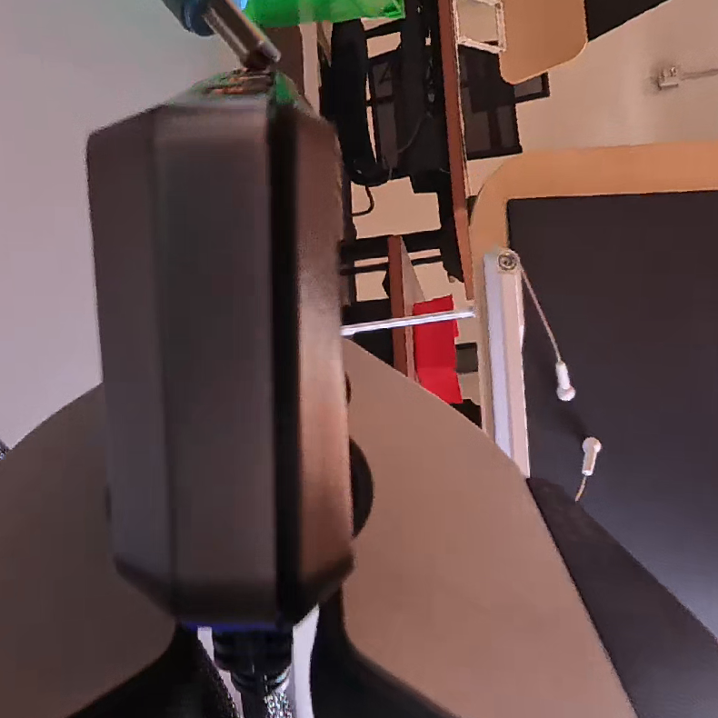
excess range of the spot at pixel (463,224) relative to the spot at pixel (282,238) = 1868 millimetres
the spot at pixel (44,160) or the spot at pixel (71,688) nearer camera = The spot at pixel (71,688)
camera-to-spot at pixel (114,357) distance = 55 millimetres
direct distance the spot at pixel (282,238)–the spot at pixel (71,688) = 46 millimetres
